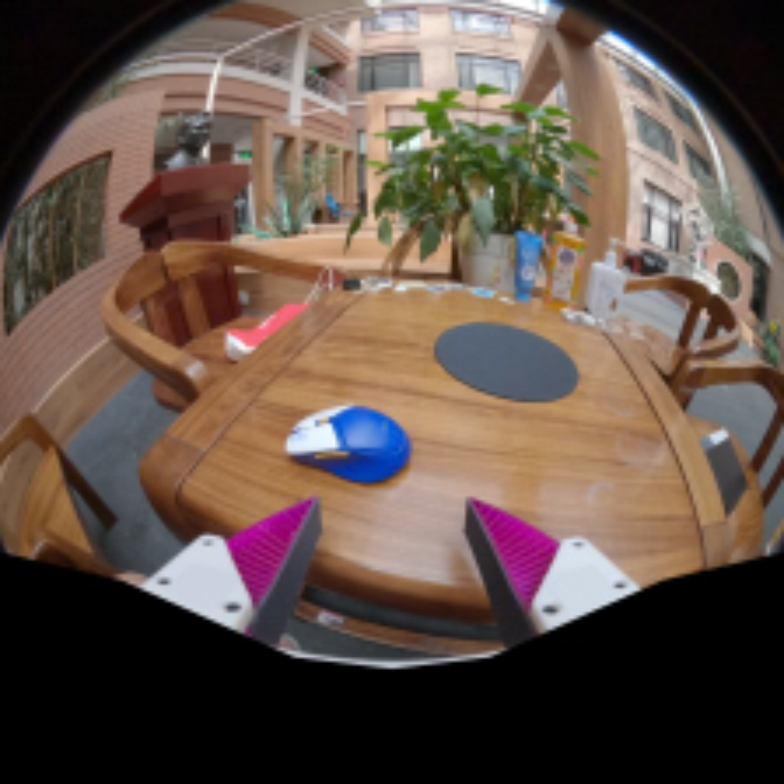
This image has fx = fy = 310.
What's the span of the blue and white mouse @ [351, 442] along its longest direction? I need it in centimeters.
10.0
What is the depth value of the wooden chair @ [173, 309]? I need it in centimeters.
123.1
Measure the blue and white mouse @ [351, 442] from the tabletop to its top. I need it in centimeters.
3.7
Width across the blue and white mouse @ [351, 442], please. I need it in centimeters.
5.9
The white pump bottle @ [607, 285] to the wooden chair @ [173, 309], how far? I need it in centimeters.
176.6
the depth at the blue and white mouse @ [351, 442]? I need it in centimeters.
23.9
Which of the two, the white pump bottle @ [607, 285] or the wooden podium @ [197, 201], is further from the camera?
wooden podium
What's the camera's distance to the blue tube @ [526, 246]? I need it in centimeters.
56.3
